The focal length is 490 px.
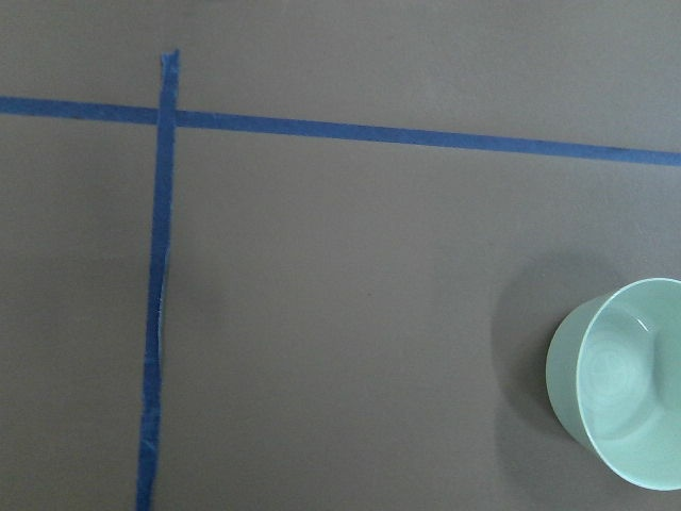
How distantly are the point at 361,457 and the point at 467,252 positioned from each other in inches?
5.36

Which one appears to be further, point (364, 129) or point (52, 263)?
point (364, 129)

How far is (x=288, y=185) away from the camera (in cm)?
28.5

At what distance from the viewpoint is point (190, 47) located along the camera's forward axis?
0.921 feet

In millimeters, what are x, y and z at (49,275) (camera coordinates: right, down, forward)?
(-149, 9, 252)

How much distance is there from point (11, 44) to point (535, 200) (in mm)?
316

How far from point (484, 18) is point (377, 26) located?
75mm

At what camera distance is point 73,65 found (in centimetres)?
26.6

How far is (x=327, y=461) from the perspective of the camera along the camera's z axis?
0.274 meters

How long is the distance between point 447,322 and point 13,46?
0.932 feet

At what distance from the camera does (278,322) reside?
0.905 feet

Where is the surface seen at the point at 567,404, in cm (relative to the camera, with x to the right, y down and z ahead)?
(12.8, 8.2, 28.0)

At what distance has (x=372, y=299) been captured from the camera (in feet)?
0.950

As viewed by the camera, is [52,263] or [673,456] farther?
[673,456]

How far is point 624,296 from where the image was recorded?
1.016ft

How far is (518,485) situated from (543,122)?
0.230 metres

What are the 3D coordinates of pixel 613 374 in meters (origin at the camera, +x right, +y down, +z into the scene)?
(0.173, 0.074, 0.315)

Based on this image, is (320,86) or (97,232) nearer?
(97,232)

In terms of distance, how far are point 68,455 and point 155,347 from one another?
0.066 m

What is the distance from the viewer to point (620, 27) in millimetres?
350

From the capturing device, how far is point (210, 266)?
0.271 metres
